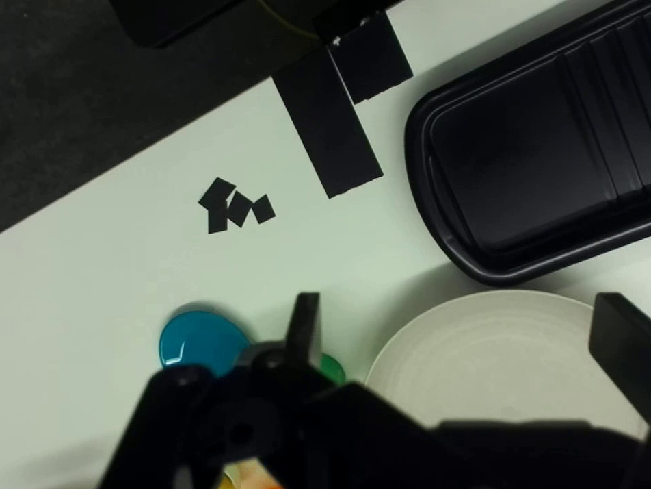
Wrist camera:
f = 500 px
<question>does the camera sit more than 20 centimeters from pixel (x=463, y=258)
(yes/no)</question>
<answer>yes</answer>
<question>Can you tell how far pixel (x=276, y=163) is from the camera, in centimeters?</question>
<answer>41.3</answer>
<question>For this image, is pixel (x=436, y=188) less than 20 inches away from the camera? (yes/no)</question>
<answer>yes</answer>
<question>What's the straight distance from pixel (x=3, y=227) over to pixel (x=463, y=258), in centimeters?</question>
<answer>151.6</answer>
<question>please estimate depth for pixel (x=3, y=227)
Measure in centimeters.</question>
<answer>149.1</answer>
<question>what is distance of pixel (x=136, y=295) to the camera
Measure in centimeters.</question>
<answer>48.5</answer>
